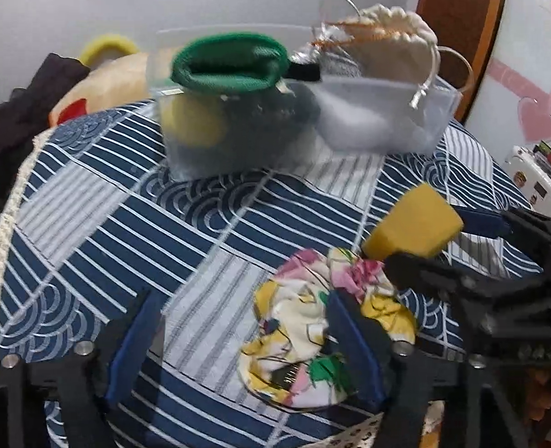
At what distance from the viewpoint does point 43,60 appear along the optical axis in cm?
86.6

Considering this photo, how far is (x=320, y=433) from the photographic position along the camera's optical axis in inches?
3.79

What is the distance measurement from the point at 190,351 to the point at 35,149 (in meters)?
0.243

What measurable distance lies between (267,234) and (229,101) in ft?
0.265

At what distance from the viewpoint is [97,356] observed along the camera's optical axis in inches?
2.52

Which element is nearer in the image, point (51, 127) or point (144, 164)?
point (144, 164)

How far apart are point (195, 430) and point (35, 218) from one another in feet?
0.561

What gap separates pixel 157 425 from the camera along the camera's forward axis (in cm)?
9.0

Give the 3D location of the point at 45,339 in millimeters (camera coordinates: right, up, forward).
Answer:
(-117, -62, 100)

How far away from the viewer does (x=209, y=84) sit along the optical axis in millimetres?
120

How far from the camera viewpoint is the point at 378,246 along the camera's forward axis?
0.477ft

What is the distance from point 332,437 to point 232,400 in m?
0.048

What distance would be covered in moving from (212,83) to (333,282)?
112 millimetres

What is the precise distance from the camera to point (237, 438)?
0.093m

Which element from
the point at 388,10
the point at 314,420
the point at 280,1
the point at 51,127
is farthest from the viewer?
the point at 280,1

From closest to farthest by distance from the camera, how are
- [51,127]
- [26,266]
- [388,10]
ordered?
[26,266], [388,10], [51,127]

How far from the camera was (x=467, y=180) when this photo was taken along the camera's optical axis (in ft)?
0.820

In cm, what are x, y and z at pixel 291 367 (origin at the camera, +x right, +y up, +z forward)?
(0.8, -5.8, 10.4)

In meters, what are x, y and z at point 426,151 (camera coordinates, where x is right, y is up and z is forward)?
(0.155, 0.072, 0.249)

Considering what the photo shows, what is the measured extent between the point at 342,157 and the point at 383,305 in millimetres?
132

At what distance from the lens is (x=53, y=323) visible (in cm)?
10.7

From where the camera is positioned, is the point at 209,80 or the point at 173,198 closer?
the point at 209,80

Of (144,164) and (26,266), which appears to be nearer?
(26,266)
